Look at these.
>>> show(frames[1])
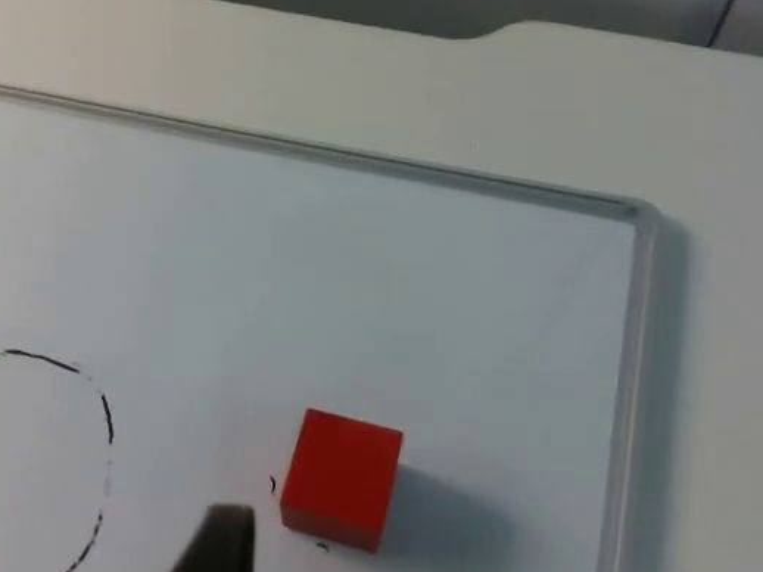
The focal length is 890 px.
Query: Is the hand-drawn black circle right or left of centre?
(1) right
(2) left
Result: 2
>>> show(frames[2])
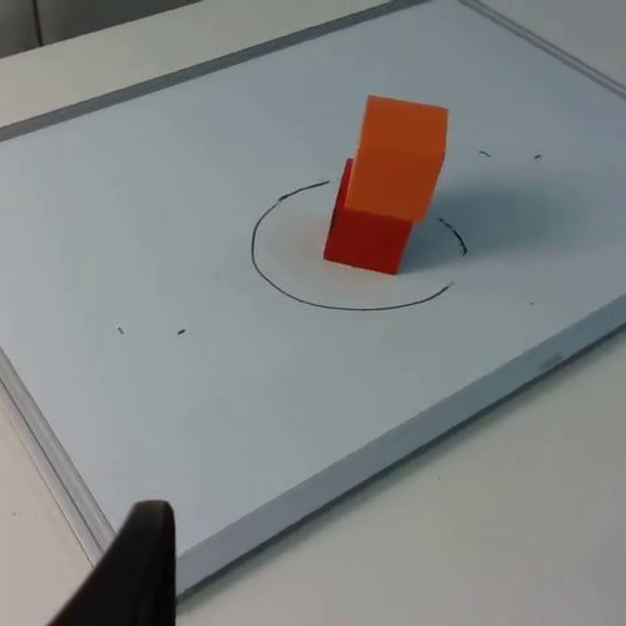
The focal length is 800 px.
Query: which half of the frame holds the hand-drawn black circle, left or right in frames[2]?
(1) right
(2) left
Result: 1
